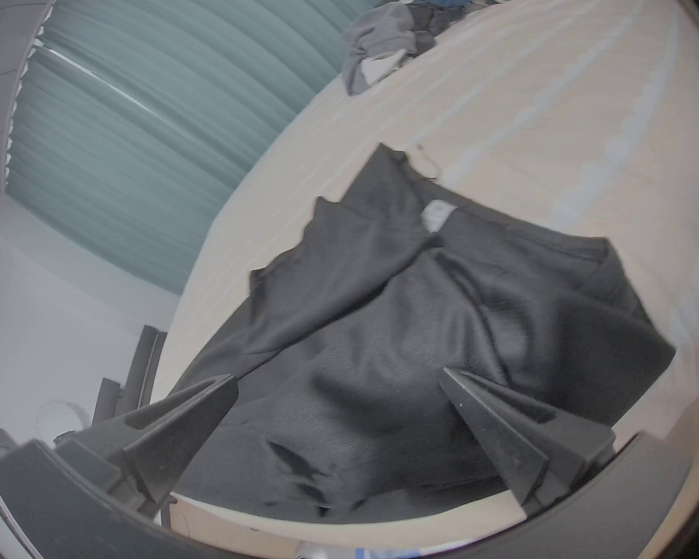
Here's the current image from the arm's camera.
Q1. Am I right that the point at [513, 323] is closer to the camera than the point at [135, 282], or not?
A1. Yes.

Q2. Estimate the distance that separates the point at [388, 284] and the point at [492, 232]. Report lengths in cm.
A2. Roughly 6.4 centimetres in a straight line.

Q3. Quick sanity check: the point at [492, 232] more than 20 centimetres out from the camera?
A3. No.

